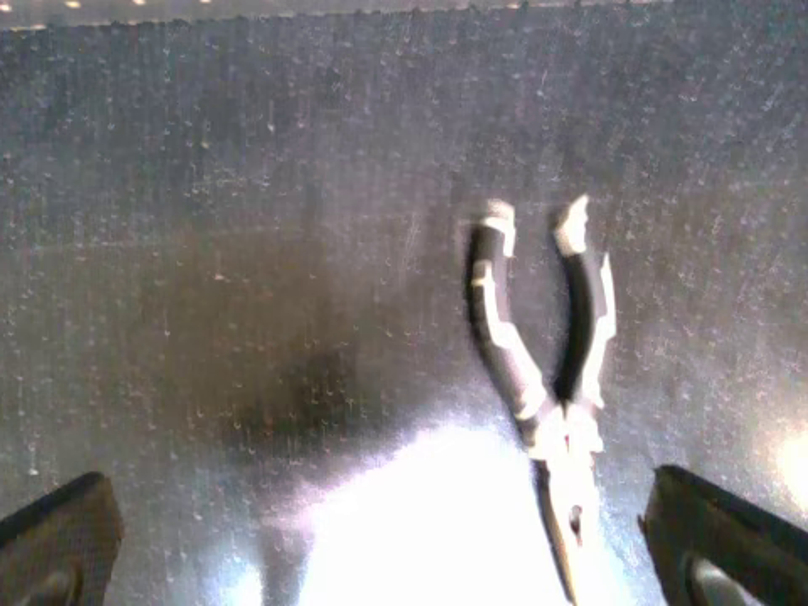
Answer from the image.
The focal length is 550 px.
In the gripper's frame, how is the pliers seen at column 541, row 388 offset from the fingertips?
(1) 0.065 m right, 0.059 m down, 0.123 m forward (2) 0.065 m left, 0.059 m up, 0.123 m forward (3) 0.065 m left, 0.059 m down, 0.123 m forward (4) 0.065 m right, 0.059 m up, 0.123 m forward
(1) 0.065 m right, 0.059 m down, 0.123 m forward
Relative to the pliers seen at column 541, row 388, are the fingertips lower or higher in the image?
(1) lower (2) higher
(1) lower
